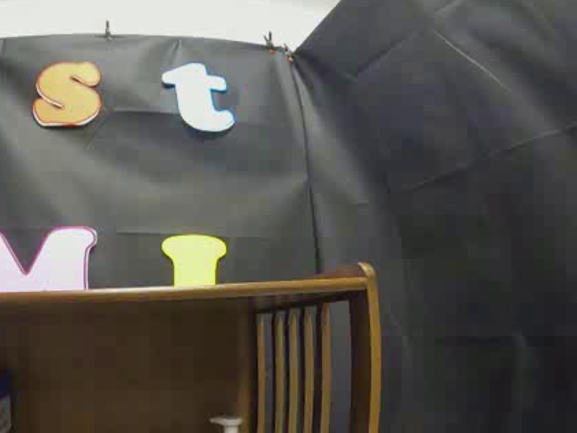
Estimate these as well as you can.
Prompt: how far away is the surface at column 50, row 29 from the camera in this shot
(in cm)
Response: about 132.7cm

Prompt: Compared with the surface at column 126, row 111, is the surface at column 154, row 255 farther from the camera? True or false?
Response: false

Prompt: Is it the surface at column 235, row 271 or the surface at column 92, row 325 that's farther from the camera?
Response: the surface at column 235, row 271

Prompt: how far is the surface at column 119, row 206 from the surface at column 166, row 155 in real life
(in cm)
Response: about 22.4cm

Prompt: Now find how far the surface at column 235, row 271 is from the surface at column 50, row 29. (in cm)
Response: about 116.5cm

